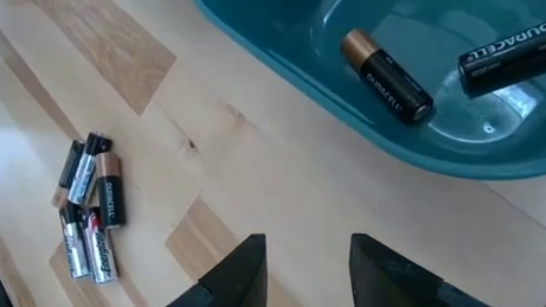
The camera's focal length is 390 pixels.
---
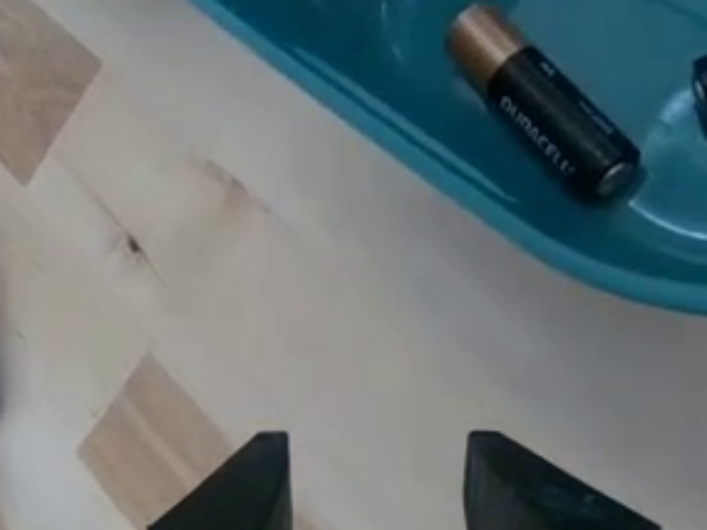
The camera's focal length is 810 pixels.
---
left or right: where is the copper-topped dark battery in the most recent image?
Right

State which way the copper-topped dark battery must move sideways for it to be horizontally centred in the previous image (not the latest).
Left

